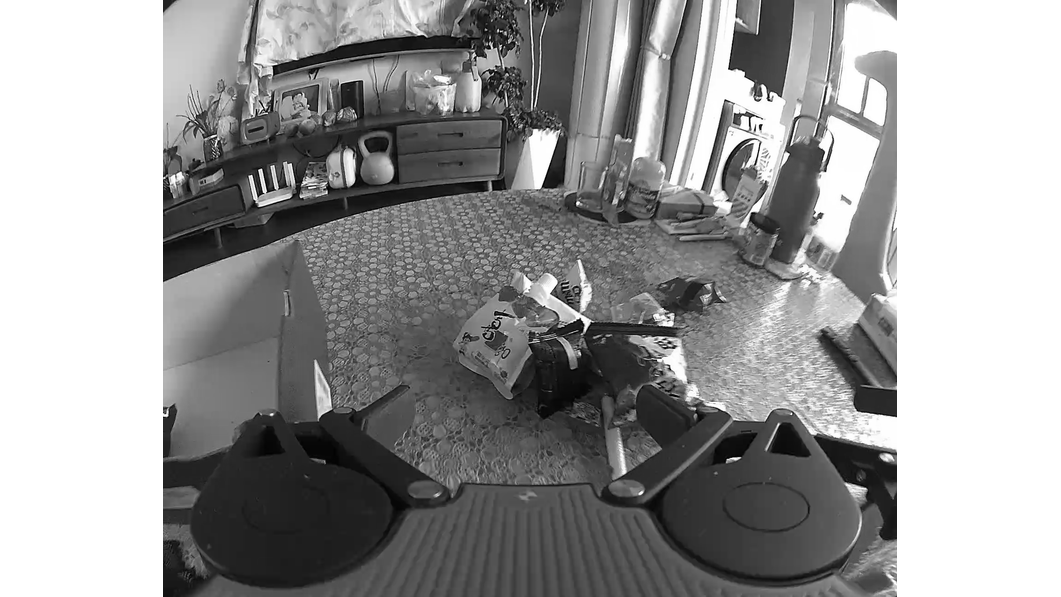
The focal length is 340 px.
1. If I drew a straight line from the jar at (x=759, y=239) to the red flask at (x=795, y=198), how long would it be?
Approx. 14.3 cm
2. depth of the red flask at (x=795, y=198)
Approx. 48.2 cm
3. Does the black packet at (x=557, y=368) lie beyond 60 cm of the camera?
No
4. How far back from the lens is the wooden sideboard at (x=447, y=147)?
Approx. 146.2 cm
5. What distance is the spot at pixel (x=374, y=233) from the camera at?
Approx. 48.7 cm
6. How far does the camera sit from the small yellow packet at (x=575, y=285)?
Approx. 36.2 cm
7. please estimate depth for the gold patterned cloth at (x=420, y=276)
Approx. 41.4 cm
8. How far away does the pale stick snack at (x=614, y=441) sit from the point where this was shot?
Approx. 24.9 cm
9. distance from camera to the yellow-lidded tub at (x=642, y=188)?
Approx. 55.8 cm
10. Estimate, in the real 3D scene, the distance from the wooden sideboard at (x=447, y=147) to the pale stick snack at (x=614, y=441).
Approx. 154.3 cm
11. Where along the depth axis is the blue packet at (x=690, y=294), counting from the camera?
Approx. 37.9 cm
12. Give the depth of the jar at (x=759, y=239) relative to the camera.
Approx. 49.0 cm
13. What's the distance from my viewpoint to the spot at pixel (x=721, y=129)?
Approx. 144.1 cm
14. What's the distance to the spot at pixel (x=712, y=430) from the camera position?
Approx. 7.8 cm
